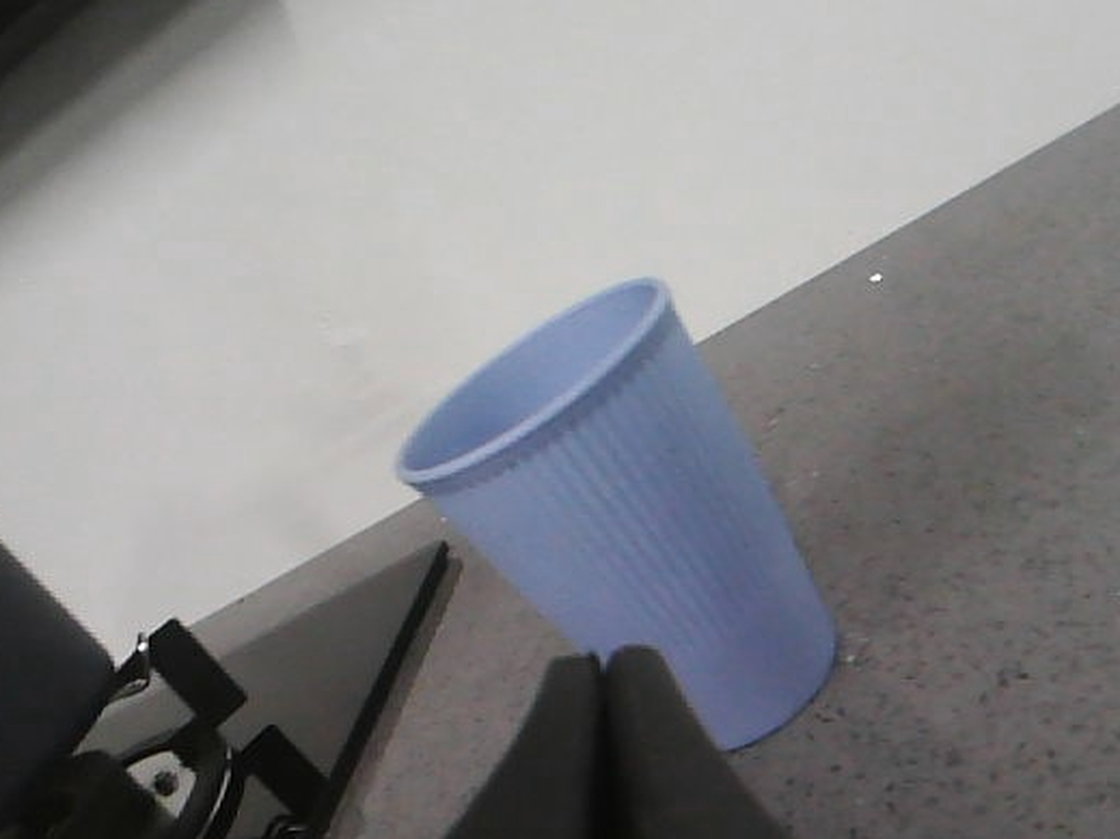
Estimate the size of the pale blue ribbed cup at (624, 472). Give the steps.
Actual size ~ 12.4 cm
Endpoints: (505, 352), (828, 676)
Size in the image = sqrt((828 - 505)**2 + (676 - 352)**2) = 457 px
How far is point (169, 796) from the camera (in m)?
0.428
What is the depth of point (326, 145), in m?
0.560
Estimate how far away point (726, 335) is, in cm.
55.5
